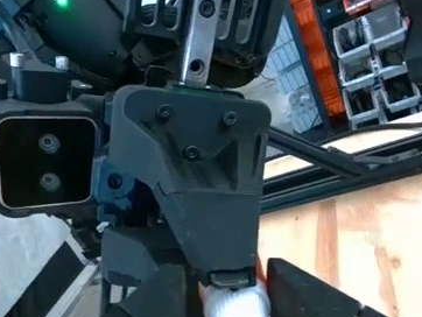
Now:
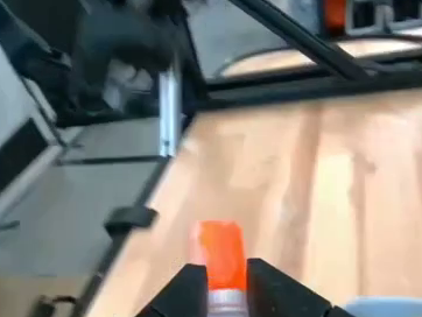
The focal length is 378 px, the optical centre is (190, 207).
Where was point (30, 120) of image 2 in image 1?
[65, 244]
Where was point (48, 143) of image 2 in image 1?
[82, 264]
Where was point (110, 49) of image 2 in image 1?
moved
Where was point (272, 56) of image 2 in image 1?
[277, 162]
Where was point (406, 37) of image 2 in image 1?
[400, 126]
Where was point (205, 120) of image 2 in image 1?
hidden
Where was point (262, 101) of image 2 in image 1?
[276, 207]
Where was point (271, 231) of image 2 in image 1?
out of view
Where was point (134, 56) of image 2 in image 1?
moved
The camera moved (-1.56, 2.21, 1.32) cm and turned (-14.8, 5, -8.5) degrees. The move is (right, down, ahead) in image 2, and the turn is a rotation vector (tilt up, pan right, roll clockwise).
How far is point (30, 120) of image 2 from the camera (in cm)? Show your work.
Match in image 1: (65, 244)
Lens distortion: small
Without the rotation = (65, 244) rotated by (14.8, -5, 8.5) degrees = (28, 123)
Parallax in y = 123 - 120 = 3 px, too small to triangulate
Estimated depth ≈ 238.6 cm
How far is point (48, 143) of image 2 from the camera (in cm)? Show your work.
Match in image 1: (82, 264)
Lens distortion: small
Without the rotation = (82, 264) rotated by (14.8, -5, 8.5) degrees = (45, 147)
Parallax in y = 147 - 143 = 4 px, too small to triangulate
Estimated depth ≈ 252.3 cm
